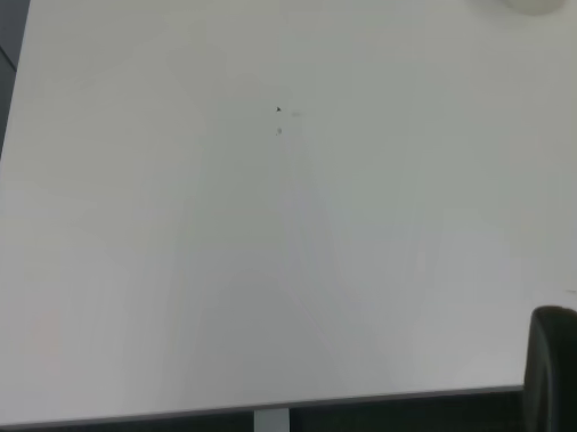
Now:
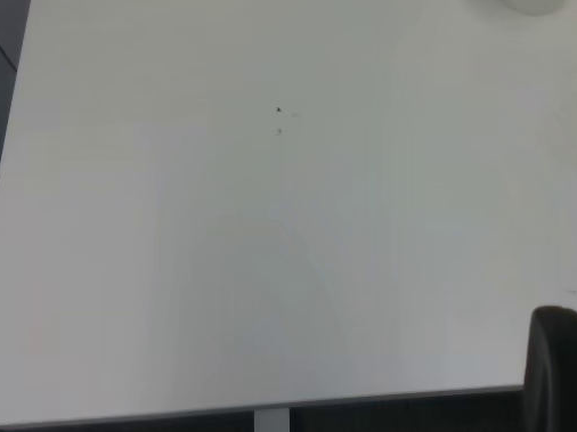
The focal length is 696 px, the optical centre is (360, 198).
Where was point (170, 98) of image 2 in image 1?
[170, 97]
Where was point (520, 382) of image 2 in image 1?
[521, 382]
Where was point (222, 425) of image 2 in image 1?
[222, 425]
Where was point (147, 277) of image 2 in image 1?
[147, 277]
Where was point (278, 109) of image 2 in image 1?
[278, 109]
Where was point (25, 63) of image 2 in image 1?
[25, 62]
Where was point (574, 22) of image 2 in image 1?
[574, 22]
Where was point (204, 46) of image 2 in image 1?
[204, 45]
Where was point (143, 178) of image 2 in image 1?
[142, 177]
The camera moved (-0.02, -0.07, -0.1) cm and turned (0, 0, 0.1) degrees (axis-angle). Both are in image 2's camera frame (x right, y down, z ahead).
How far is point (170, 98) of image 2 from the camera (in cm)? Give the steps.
Same point in image 1: (170, 97)
Lens distortion: small
Corrected for the turn = (170, 97) rotated by (0, 0, -0.1) degrees = (170, 97)
Parallax in y = 97 - 98 = -1 px, too small to triangulate
Depth ≈ 58.1 cm
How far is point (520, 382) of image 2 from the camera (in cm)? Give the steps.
Same point in image 1: (521, 382)
Lens distortion: small
Corrected for the turn = (521, 382) rotated by (0, 0, -0.1) degrees = (521, 382)
Parallax in x = 521 - 520 = 1 px, too small to triangulate
Depth ≈ 47.7 cm
